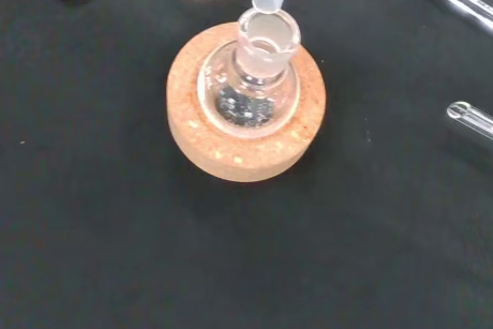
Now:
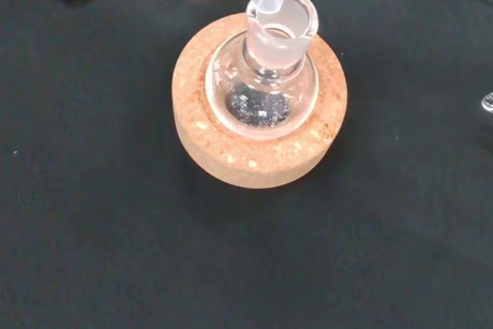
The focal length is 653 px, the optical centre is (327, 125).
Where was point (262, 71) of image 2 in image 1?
[248, 78]
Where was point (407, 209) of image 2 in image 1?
[377, 205]
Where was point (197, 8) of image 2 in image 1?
[192, 14]
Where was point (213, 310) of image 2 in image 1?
[198, 291]
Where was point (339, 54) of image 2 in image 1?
[319, 61]
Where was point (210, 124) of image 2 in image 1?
[201, 123]
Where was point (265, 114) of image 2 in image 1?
[250, 115]
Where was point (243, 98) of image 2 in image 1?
[231, 101]
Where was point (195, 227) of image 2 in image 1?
[184, 216]
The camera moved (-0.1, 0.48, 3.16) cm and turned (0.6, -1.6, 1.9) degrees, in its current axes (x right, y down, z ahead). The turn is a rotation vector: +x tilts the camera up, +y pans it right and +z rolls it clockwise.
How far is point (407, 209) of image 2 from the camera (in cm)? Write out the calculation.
In image 1: (377, 205)
Lens distortion: small
Corrected for the turn = (377, 205) rotated by (-0.6, 1.6, -1.9) degrees = (398, 210)
Disparity in x = 398 - 407 = -9 px, too small to triangulate
Depth by eye ≈ 31.8 cm
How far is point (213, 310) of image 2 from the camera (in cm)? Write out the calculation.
In image 1: (198, 291)
Lens distortion: small
Corrected for the turn = (198, 291) rotated by (-0.6, 1.6, -1.9) degrees = (222, 301)
Disparity in x = 222 - 213 = 9 px, too small to triangulate
Depth by eye ≈ 28.4 cm
